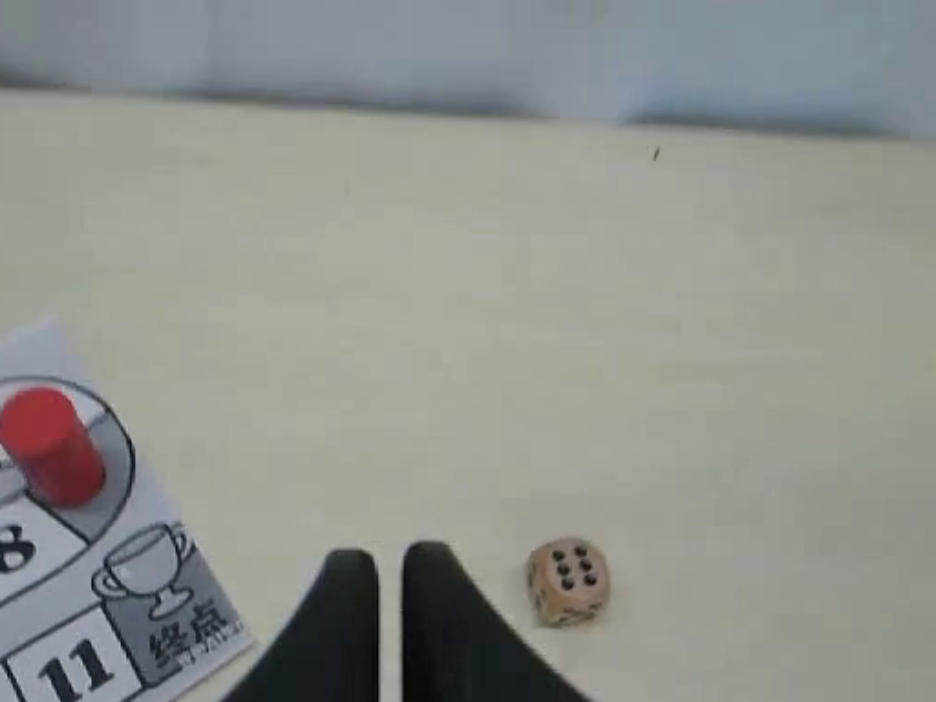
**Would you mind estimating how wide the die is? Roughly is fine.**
3 centimeters

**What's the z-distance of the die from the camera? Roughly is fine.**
39 centimeters

